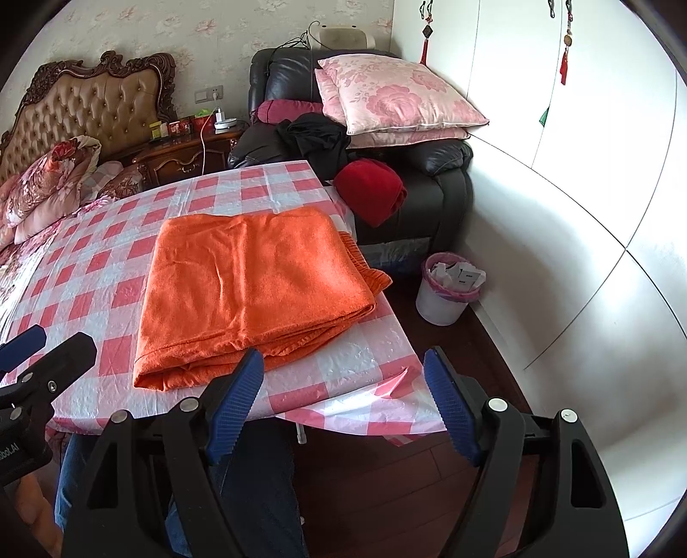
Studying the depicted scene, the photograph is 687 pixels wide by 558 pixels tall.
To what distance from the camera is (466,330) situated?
1.043 meters

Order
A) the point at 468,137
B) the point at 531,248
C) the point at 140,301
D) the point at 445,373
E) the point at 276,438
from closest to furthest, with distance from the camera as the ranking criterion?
the point at 445,373 → the point at 140,301 → the point at 276,438 → the point at 531,248 → the point at 468,137

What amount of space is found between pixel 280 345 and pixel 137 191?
1.325m

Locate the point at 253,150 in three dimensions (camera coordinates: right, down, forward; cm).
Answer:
(-30.1, -43.8, 74.1)

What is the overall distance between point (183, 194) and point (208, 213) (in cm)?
14.2

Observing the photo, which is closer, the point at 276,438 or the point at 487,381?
the point at 276,438

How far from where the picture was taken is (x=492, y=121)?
721mm

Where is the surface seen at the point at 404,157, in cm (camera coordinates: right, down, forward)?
(22.8, -50.2, 93.9)

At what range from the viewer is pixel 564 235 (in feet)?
1.904

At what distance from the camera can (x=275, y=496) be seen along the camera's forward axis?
241 mm

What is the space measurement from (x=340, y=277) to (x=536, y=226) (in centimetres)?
75.9

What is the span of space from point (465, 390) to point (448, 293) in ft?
2.816

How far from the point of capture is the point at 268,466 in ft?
0.919

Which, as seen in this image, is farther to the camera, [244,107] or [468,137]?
[244,107]

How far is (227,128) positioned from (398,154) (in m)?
0.845

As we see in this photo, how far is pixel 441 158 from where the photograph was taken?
2.837ft

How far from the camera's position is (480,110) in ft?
2.479

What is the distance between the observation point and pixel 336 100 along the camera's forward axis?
0.856 metres

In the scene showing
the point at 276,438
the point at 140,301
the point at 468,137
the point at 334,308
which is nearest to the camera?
the point at 334,308

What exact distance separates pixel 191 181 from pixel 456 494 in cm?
118.8

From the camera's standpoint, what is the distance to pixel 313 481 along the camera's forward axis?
632mm

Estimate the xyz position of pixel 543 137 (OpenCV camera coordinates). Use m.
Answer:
(0.602, -0.454, 0.546)

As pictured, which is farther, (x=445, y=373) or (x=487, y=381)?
(x=487, y=381)
